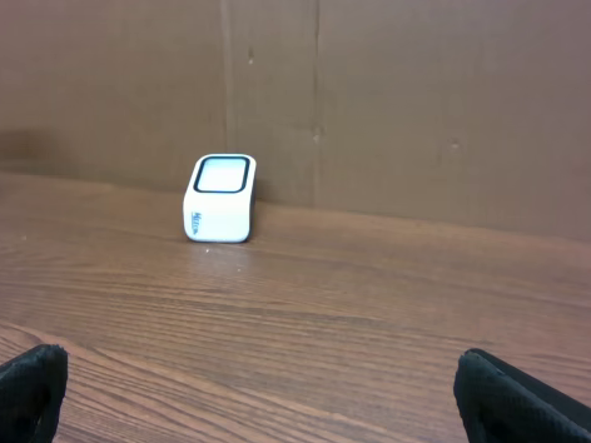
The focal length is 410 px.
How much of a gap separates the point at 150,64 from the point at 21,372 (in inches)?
26.25

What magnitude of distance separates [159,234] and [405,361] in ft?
1.206

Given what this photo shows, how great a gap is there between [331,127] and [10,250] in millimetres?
478

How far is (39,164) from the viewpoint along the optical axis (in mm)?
822

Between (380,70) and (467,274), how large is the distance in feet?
0.933

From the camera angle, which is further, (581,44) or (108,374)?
(581,44)

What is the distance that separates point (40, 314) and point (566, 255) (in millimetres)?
611

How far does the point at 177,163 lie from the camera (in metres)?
0.713

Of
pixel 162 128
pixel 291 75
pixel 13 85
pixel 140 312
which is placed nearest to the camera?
pixel 140 312

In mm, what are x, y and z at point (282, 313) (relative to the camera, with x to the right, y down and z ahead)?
(-14, 93, 411)

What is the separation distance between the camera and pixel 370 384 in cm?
33.2

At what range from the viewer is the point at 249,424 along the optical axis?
11.56 inches

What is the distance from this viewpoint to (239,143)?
65.9cm

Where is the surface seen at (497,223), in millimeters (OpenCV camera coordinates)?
(282, 2, 591)

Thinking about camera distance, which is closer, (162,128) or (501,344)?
(501,344)

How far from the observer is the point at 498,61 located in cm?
50.9

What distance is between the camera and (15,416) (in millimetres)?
74

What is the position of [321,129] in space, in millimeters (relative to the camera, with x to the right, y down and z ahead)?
(37, -137, 608)

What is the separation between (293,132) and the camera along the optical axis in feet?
2.044

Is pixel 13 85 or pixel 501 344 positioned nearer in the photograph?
pixel 501 344

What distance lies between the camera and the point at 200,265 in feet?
1.612

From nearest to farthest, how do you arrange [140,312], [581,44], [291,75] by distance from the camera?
[140,312] → [581,44] → [291,75]

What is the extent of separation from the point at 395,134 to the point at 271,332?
0.341 m
